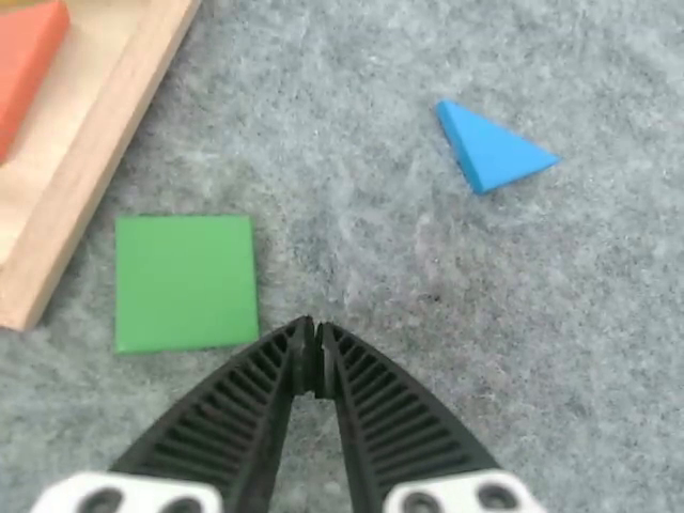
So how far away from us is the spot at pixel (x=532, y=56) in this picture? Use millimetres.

Around 193mm.

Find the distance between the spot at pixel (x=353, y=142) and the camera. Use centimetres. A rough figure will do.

Around 17cm.

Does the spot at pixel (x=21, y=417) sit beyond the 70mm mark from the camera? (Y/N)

Y.

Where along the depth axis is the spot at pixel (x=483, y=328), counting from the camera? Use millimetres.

Around 164mm.

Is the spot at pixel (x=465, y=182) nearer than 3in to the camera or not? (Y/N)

N.

